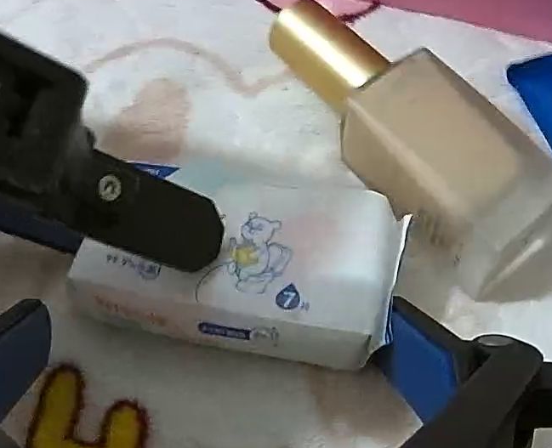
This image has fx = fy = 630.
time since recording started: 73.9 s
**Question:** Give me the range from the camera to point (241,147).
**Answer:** approx. 17.7 cm

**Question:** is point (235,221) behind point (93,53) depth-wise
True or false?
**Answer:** false

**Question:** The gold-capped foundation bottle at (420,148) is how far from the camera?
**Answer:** approx. 15.1 cm

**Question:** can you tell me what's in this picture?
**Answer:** a white packet with a blue cartoon bear and the number 7 on it lies on a patterned white cloth between dark gripper parts, next to a glass bottle of beige liquid with a gold cap.

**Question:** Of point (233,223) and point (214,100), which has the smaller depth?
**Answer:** point (233,223)

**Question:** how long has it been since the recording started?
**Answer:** 73.9 seconds

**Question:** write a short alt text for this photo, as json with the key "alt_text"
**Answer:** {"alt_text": "close-up from a gripper camera of a white packet with a cartoon bear, beside a gold-capped bottle on a patterned cloth"}

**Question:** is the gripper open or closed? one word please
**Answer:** open

